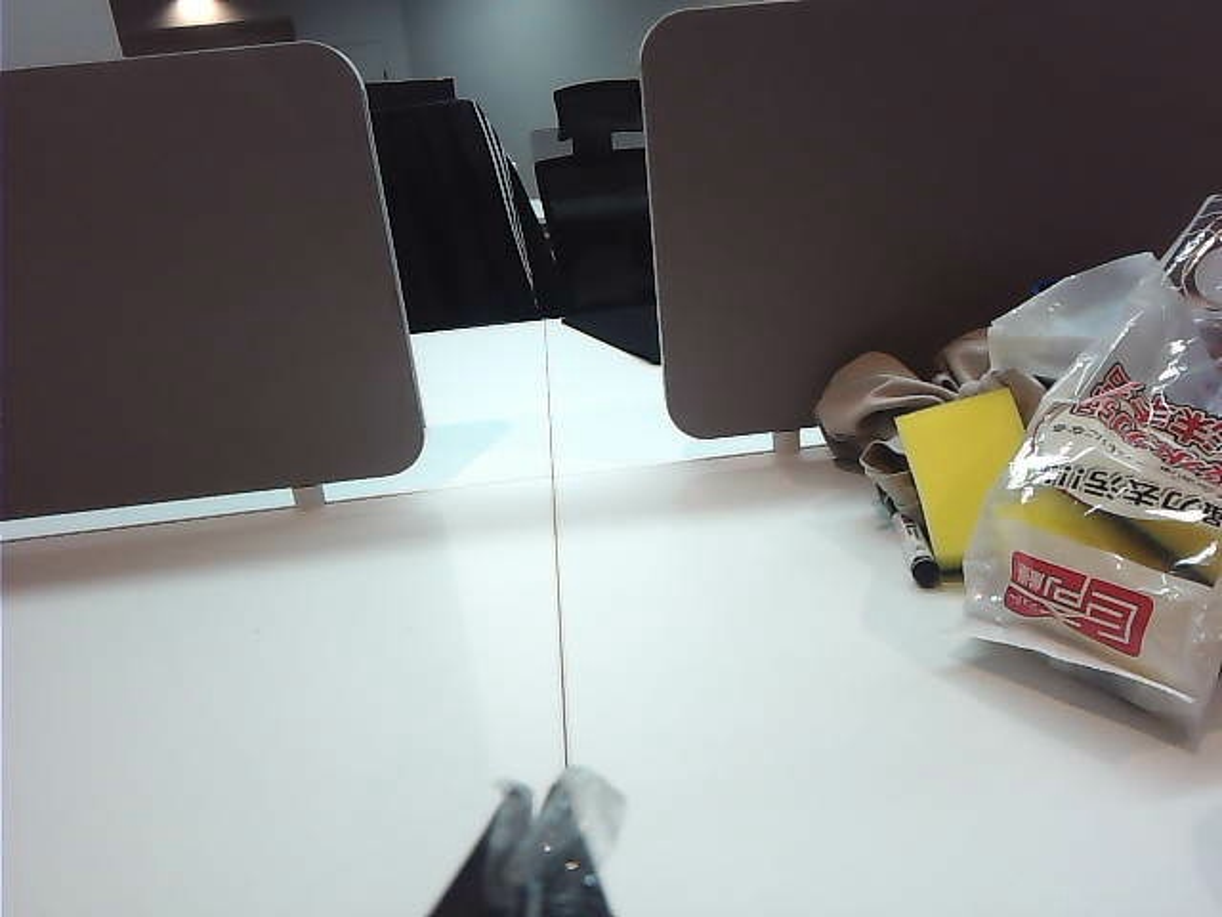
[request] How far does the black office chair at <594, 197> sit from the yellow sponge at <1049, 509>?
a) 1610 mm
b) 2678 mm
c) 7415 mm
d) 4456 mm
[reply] b
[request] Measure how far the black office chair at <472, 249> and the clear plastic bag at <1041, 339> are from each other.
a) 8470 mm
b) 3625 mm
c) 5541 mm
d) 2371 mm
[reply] d
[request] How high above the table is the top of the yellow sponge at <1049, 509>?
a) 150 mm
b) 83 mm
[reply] b
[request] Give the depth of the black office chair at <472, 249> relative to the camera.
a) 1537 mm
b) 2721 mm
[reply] b
